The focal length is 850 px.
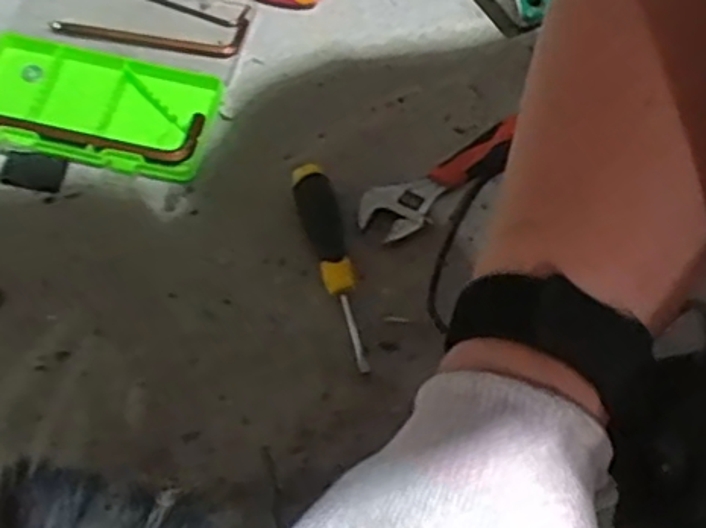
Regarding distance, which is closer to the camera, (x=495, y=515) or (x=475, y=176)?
(x=495, y=515)

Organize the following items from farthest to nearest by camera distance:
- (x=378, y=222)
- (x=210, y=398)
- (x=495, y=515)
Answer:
(x=378, y=222), (x=210, y=398), (x=495, y=515)

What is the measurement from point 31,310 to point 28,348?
0.087 feet

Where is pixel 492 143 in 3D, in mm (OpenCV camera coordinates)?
(108, -93, 659)

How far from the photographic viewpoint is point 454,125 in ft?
2.233

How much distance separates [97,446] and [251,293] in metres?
0.145

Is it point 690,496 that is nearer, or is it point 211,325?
point 690,496

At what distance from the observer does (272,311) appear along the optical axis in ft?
1.959

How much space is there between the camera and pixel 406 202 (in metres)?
0.635

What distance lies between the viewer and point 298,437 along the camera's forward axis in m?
0.549

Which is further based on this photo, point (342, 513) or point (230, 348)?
point (230, 348)

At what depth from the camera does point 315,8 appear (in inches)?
28.85

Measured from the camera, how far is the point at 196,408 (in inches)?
21.89

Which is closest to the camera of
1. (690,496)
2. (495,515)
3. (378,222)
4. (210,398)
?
(495,515)

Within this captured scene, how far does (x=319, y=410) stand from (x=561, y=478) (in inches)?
13.58

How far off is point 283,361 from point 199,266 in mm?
95

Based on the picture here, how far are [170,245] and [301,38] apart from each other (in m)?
0.224

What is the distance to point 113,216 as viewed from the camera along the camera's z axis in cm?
61.9

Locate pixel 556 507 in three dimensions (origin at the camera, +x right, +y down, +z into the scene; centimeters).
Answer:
(5.3, 6.3, 22.0)

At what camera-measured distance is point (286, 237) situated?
0.618 metres

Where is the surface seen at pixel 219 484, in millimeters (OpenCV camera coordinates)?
(-84, 138, 530)

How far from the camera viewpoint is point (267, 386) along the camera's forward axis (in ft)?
1.862

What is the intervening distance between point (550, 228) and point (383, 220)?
1.190 feet
